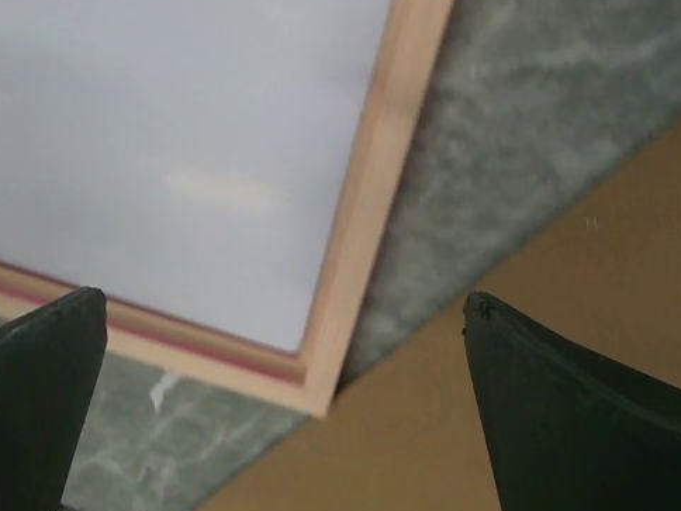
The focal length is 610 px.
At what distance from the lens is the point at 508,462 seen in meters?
0.118

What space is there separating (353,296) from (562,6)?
139mm

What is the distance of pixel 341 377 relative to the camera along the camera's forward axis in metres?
0.309

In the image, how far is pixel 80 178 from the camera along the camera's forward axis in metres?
0.279

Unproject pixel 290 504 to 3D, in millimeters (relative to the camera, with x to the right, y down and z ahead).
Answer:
(-28, 136, 339)

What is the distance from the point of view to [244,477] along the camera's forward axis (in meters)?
0.336

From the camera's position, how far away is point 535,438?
4.13 inches

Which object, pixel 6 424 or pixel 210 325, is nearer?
pixel 6 424

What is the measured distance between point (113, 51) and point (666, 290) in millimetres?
254

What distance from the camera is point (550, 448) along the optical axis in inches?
3.89

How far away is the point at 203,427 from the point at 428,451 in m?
0.122

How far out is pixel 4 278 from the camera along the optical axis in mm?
300

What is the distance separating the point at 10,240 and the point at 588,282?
27.6 cm

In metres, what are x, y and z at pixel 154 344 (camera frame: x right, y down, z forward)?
(-0.091, 0.043, 0.294)

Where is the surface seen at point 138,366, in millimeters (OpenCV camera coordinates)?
(-109, 59, 324)

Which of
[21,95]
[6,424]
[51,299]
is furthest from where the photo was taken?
[51,299]

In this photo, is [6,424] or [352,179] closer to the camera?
[6,424]

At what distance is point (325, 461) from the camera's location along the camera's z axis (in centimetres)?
32.4

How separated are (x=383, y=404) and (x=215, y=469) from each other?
112mm

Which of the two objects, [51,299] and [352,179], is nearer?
[352,179]

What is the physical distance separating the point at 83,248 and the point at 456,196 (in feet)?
0.594

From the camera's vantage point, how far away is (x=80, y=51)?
253 mm

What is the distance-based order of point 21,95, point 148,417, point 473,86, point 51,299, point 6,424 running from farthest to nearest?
point 148,417
point 51,299
point 21,95
point 473,86
point 6,424
